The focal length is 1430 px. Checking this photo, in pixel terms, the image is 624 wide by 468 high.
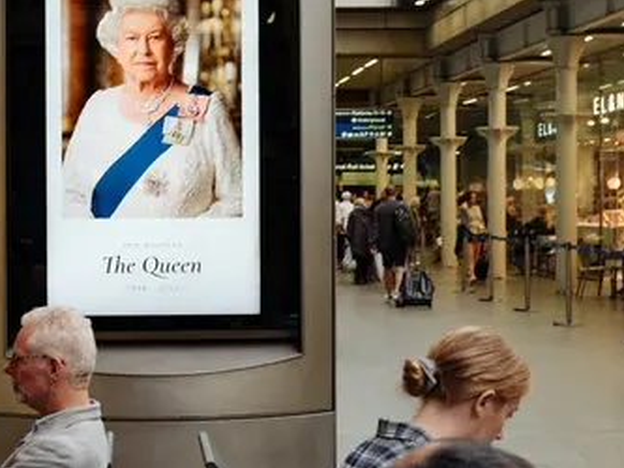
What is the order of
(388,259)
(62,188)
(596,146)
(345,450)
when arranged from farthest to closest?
1. (596,146)
2. (388,259)
3. (345,450)
4. (62,188)

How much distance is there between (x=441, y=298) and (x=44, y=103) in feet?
62.5

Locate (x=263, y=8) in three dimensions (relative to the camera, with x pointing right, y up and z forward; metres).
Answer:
(-0.24, 1.11, 7.09)

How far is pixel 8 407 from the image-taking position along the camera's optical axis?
6.82 meters

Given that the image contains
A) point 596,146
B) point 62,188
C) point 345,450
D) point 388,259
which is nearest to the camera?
point 62,188

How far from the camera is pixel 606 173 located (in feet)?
102

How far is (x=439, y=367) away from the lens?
353cm

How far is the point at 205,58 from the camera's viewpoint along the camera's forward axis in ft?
23.0

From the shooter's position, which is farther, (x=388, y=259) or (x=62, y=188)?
(x=388, y=259)

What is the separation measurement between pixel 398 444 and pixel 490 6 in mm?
23905

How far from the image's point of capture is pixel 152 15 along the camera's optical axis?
6.99m

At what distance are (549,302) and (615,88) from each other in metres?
7.79

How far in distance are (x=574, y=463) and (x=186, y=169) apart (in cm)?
346

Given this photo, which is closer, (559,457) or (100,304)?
(100,304)

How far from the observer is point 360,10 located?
105 ft

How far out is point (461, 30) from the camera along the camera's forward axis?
2901 cm

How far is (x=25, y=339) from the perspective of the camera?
4.33m

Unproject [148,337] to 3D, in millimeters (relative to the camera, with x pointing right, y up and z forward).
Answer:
(-816, -520, 7103)

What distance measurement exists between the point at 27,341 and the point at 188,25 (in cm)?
304

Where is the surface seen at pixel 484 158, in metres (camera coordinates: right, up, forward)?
(6.41, 2.82, 54.08)

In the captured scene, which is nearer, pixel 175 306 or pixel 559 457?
pixel 175 306

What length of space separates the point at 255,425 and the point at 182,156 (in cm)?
137

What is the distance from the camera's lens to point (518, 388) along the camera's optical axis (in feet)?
11.6
